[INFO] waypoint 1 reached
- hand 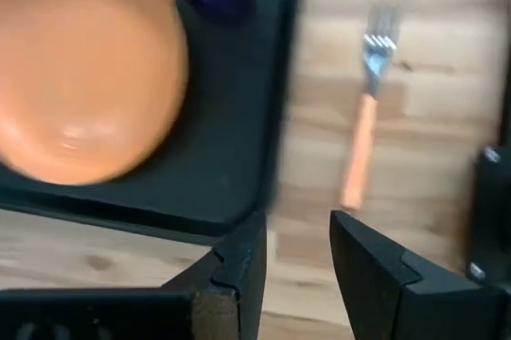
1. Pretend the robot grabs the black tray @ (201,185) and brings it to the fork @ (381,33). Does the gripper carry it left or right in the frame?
Right.
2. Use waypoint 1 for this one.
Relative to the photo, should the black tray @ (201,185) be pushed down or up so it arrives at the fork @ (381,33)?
Up.
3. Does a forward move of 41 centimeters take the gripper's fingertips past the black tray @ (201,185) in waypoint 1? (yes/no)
Yes.
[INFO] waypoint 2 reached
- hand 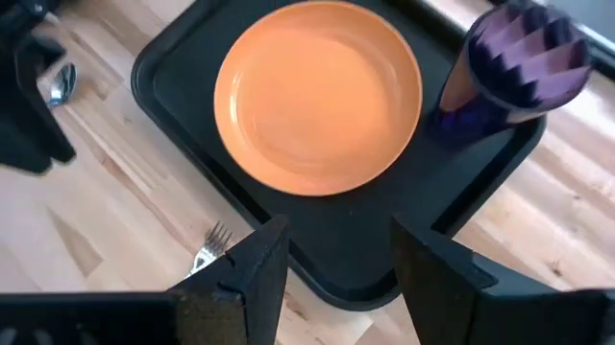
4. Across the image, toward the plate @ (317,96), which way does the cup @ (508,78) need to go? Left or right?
Left.
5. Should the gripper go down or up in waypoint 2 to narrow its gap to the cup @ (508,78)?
Up.
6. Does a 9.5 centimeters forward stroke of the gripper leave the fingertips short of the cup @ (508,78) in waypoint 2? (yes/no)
Yes.
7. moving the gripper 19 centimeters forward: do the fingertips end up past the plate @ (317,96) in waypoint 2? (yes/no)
No.
